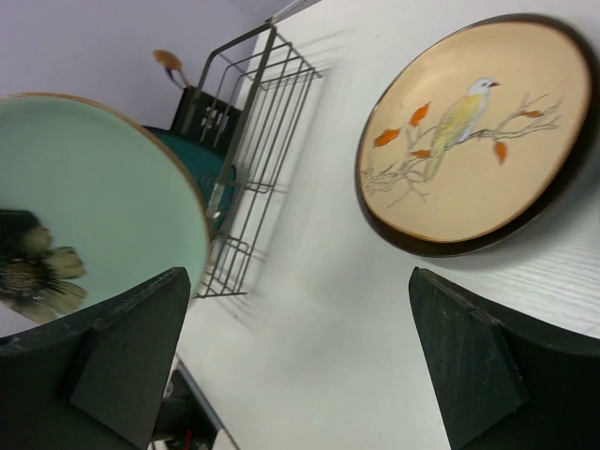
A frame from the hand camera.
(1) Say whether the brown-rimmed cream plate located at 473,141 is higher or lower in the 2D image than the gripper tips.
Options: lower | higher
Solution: higher
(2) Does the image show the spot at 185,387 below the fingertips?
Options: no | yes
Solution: yes
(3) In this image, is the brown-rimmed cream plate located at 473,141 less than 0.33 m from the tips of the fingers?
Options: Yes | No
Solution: Yes
